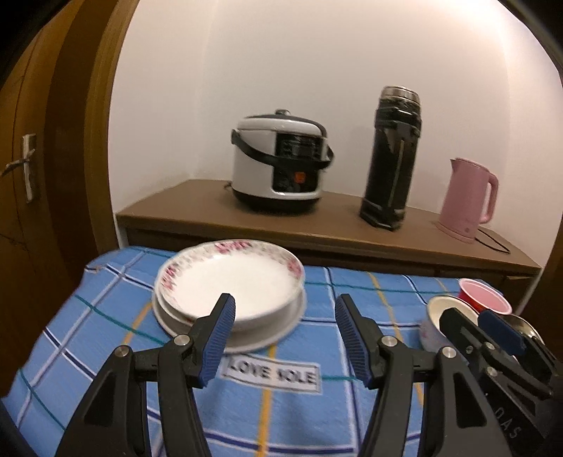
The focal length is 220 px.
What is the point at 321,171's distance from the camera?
434 mm

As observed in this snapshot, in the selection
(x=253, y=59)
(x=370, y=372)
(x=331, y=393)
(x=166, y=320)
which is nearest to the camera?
(x=370, y=372)

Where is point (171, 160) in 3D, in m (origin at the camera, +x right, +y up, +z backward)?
(-0.339, 0.247, -0.556)

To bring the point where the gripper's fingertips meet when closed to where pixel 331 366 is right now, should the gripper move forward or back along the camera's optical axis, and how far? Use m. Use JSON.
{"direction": "forward", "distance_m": 0.061}

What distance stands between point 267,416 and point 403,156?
46.6 centimetres

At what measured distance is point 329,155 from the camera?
447 millimetres

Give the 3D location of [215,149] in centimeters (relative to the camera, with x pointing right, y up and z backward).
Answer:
(-23.9, 32.4, -68.0)

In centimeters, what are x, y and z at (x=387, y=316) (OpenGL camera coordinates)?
(14.2, -10.2, -26.0)

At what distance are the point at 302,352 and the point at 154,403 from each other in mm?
158

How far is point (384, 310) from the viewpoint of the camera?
0.270 m

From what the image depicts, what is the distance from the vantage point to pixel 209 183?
0.662 metres

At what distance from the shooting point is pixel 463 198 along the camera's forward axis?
0.443 meters

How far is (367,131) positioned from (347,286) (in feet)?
1.887

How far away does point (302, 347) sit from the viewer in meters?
0.213

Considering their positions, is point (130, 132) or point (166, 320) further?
point (130, 132)

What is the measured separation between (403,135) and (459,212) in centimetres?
30.9

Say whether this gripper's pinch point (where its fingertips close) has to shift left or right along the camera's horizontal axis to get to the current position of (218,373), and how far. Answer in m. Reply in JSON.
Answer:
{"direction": "left", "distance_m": 0.061}

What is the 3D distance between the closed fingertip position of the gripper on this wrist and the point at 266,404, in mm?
108

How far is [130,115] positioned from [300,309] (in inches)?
20.12

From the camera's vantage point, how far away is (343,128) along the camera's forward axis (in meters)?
0.631

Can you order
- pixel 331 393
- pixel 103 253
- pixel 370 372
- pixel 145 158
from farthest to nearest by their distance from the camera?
pixel 145 158
pixel 103 253
pixel 331 393
pixel 370 372

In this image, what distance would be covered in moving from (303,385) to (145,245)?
1.339 feet

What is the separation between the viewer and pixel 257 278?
297mm

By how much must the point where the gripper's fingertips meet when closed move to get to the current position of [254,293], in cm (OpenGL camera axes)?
(-3.7, -3.2, -14.7)

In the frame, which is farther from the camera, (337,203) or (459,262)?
(337,203)

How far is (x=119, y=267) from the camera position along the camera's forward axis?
27.2 centimetres

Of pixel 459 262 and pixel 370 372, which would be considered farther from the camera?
pixel 459 262
